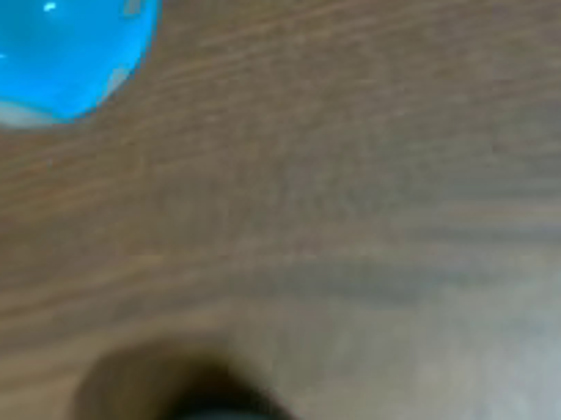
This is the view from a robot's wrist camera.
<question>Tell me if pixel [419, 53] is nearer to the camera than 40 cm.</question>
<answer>Yes</answer>
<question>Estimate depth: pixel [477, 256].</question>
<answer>22.8 cm</answer>
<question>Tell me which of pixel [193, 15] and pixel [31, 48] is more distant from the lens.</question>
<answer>Pixel [193, 15]</answer>
